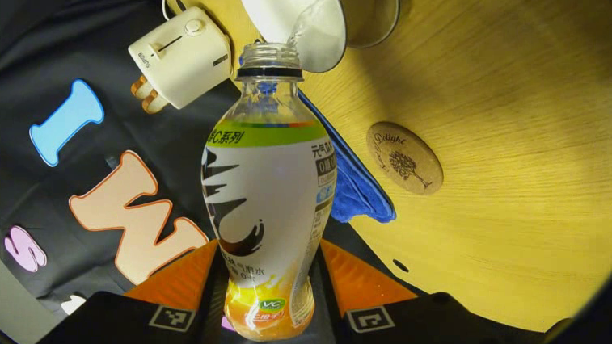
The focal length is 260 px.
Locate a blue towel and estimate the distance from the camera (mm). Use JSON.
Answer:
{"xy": [357, 195], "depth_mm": 410}

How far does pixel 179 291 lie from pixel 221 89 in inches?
26.32

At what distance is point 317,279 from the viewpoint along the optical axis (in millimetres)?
111

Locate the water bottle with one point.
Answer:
(267, 199)

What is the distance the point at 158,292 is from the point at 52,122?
809 mm

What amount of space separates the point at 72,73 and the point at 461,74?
865 mm

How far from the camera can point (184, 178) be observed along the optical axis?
0.649m

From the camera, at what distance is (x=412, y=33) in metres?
0.132

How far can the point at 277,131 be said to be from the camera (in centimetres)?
9.2

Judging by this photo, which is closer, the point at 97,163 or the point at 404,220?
the point at 404,220

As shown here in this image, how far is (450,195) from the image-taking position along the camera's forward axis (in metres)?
0.245

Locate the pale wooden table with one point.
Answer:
[523,111]

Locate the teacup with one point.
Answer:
(295, 2)

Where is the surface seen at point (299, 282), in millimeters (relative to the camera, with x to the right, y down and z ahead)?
(-1, 61, 116)

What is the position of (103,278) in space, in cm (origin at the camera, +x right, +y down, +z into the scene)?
(-60.7, 41.7, 56.9)

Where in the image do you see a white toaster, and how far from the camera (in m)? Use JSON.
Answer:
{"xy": [179, 56], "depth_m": 0.331}

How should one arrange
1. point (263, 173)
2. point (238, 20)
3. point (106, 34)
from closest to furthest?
point (263, 173), point (238, 20), point (106, 34)

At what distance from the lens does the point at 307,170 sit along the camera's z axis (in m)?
0.093

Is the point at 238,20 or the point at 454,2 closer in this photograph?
the point at 454,2

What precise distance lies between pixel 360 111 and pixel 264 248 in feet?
0.671

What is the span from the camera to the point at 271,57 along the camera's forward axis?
0.311 ft

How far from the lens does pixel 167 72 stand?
33.3 cm

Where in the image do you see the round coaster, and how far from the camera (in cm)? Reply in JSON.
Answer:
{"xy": [405, 158], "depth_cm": 24.8}
